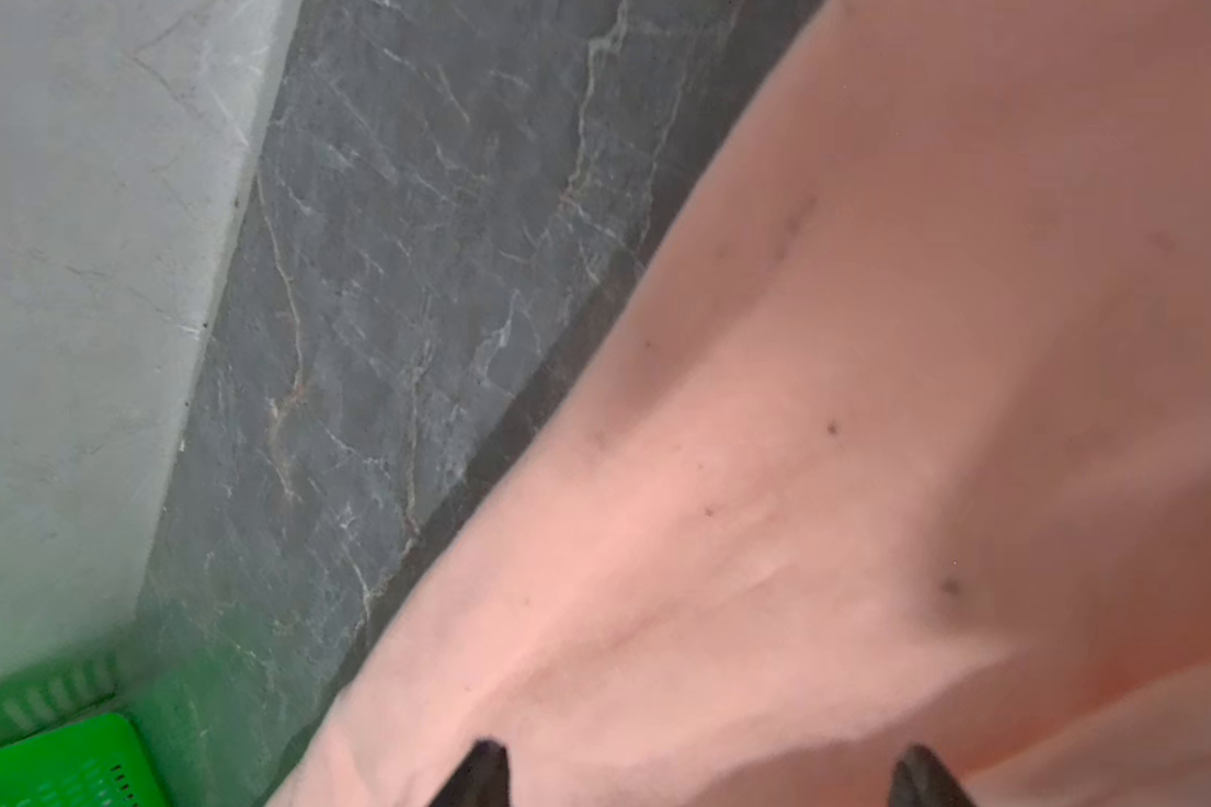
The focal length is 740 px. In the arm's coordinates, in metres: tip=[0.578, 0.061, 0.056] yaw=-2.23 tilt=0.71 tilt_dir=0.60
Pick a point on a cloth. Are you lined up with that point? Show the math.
Cloth: at (1088, 444)
Spot straight below the gripper: (836, 630)
Error right in the image ≈ 0.033 m
Error up in the image ≈ 0.039 m
Image right, in the arm's axes = (cos(yaw), sin(yaw)) = (cos(-2.23), sin(-2.23)) = (-0.612, -0.790)
Image up, in the arm's axes = (-sin(yaw), cos(yaw)) = (0.790, -0.612)
Move = error right × image right + error up × image up = 0.033 × (-0.612, -0.790) + 0.039 × (0.790, -0.612) = (0.011, -0.050) m
Goal = tip + move = (0.578, 0.061) + (0.011, -0.050) = (0.589, 0.011) m
Distance to move = √(0.011² + (-0.050)²) = 0.051 m
Lined up (within 0.02 m)? 0.051 ≥ 0.02, so no
